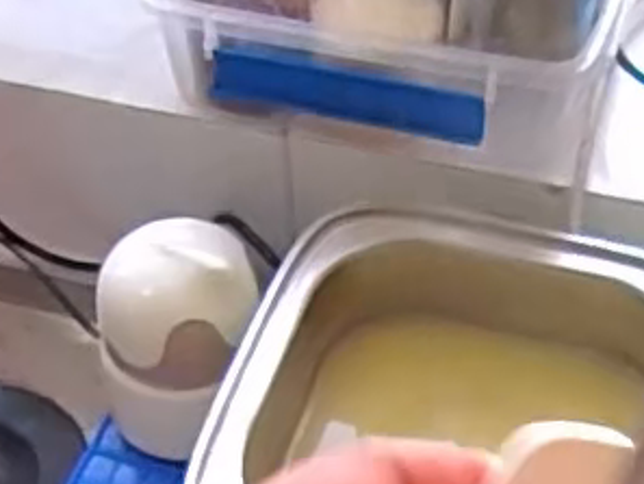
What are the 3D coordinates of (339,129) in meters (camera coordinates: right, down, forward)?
(0.010, -0.063, 0.686)

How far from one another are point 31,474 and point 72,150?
209mm

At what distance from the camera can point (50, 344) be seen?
835 millimetres

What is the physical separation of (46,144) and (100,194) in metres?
0.05

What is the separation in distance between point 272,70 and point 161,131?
196 millimetres

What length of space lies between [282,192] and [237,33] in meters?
0.11

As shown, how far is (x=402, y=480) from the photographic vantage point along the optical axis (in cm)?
27.1

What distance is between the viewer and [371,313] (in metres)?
0.65

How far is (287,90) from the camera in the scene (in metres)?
0.66

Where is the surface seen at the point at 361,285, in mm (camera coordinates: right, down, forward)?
(20, 22, 628)

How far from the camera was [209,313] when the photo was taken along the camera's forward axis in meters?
0.61

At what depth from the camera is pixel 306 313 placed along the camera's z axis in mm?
595

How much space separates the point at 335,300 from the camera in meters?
0.62

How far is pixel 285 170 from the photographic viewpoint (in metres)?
0.70

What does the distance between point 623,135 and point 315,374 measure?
9.42 inches

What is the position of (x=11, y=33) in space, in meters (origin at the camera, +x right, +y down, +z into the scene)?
(-0.171, -0.116, 0.702)

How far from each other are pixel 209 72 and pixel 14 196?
0.661 feet

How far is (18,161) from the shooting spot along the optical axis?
0.81 meters
